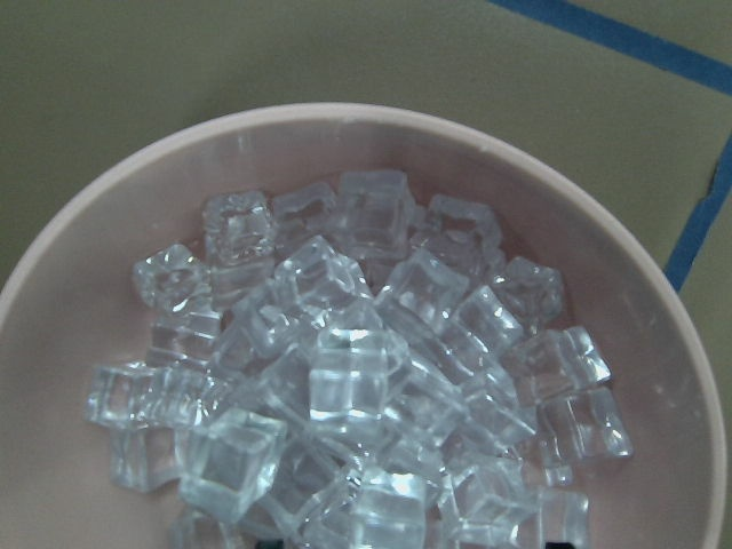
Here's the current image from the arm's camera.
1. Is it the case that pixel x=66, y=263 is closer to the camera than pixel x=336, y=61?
Yep
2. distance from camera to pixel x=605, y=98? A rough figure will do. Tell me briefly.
That's 0.21 m.
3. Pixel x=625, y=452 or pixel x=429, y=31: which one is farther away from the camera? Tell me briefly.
Pixel x=429, y=31.
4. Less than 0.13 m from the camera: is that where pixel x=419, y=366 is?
Nope
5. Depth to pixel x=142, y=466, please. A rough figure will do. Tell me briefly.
I'd estimate 0.19 m.
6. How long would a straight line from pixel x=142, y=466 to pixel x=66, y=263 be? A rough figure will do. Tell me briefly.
About 0.09 m apart.
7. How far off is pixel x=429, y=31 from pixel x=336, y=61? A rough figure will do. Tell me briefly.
It comes to 0.04 m.
